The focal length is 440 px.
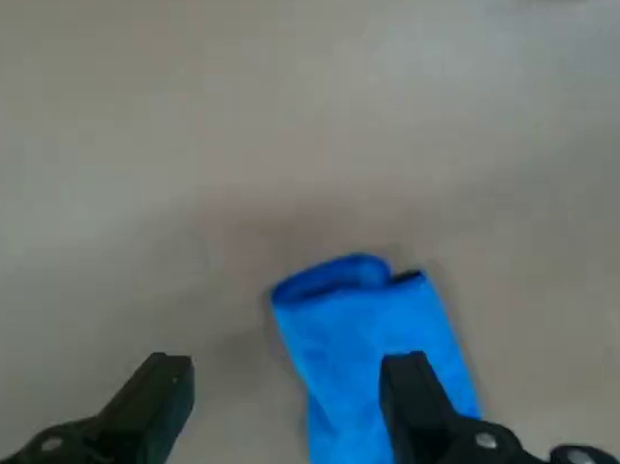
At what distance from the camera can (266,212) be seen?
30.2 cm

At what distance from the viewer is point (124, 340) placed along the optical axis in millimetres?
321

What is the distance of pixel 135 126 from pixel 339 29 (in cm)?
14.9

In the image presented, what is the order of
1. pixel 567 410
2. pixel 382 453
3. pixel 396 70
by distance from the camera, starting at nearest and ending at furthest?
pixel 396 70 < pixel 382 453 < pixel 567 410

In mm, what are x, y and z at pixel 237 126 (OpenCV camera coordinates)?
(-48, -71, 291)

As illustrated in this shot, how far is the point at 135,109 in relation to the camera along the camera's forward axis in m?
0.29

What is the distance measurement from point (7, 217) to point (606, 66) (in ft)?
1.37

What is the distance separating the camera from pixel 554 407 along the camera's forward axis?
1.073 feet

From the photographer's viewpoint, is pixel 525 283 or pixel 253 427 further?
pixel 253 427

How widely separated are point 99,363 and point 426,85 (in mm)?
305

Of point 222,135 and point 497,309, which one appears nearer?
point 222,135

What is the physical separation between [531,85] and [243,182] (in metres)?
0.20

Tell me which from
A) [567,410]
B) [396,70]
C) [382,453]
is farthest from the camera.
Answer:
[567,410]

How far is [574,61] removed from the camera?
280 millimetres

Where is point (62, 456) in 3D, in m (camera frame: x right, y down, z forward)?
(-0.048, 0.044, 0.086)

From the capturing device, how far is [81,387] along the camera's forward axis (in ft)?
1.08

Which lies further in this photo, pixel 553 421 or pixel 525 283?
pixel 553 421

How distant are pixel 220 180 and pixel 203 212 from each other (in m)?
0.03

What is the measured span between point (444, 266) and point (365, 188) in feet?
0.26

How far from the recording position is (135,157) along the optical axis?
29.6cm

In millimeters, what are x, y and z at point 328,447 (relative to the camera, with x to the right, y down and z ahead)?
(12, 146, 298)

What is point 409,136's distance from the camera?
291mm

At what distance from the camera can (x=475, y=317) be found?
12.36 inches
